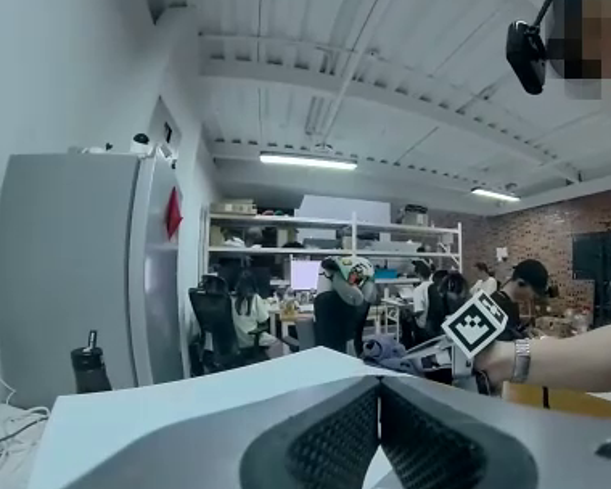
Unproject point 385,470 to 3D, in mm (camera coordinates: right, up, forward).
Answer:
(52, -184, 144)

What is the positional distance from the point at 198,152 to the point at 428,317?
3282 mm

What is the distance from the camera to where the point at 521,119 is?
187.8 cm

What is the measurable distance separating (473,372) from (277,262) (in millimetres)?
3610

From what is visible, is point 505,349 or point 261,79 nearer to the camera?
point 505,349

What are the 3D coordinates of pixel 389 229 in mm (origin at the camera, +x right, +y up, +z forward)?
(1234, 240, 3449)

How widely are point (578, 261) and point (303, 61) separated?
4.431 meters

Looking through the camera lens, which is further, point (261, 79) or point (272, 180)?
point (272, 180)

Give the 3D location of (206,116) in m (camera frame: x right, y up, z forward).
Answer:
(-1.245, 1.520, 2.838)

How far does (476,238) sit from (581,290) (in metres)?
2.530

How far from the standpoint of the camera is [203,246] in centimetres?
314.1

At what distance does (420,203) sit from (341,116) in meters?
2.236

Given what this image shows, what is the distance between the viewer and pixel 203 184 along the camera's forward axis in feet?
10.493

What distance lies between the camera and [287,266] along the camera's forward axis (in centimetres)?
329.8

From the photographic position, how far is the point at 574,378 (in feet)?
0.575

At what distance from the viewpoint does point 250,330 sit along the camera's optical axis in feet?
7.274

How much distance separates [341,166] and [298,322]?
202.9cm

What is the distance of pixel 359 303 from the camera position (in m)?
1.448

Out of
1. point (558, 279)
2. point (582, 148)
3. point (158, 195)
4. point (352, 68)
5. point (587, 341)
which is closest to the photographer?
point (587, 341)

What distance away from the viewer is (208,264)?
3.189m

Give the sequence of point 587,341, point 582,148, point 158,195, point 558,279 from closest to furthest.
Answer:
point 587,341, point 158,195, point 582,148, point 558,279

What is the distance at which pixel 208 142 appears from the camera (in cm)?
331.7
